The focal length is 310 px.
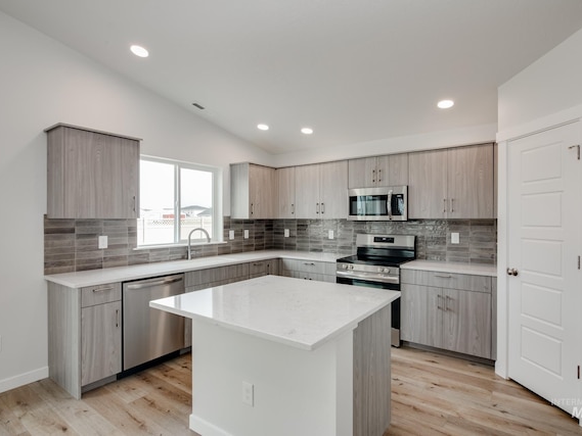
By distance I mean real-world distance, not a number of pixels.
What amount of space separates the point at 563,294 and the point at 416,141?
223cm

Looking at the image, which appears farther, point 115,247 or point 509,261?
point 115,247

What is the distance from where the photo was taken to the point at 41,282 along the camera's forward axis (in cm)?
284

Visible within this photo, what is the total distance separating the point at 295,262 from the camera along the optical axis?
4.24m

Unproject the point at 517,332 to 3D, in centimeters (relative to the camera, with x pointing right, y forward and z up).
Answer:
(189, 256, -96)

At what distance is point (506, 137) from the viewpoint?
2.63 meters

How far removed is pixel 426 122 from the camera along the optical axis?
137 inches

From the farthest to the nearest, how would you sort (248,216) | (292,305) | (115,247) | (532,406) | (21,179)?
(248,216) > (115,247) > (21,179) > (532,406) > (292,305)

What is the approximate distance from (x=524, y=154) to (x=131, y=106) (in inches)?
150

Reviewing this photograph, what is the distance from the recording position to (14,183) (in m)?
2.71

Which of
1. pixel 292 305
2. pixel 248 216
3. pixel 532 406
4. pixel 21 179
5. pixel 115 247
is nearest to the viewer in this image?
pixel 292 305

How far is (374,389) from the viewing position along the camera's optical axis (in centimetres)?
186

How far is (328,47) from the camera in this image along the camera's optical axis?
250 cm

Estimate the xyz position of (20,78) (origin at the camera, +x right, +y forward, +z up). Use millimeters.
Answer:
(-2299, 2731, 1195)

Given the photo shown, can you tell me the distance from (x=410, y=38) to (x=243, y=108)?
2.05 metres

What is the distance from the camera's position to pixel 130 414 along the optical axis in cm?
228

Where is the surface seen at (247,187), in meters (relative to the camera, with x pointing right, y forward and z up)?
(-0.61, 4.42, 0.43)

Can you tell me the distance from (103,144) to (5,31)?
3.67 ft

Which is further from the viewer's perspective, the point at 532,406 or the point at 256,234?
the point at 256,234

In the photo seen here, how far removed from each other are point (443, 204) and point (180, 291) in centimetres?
294

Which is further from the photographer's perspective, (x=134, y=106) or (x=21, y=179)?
(x=134, y=106)

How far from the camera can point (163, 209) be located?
383 cm

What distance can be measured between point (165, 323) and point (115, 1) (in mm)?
2717
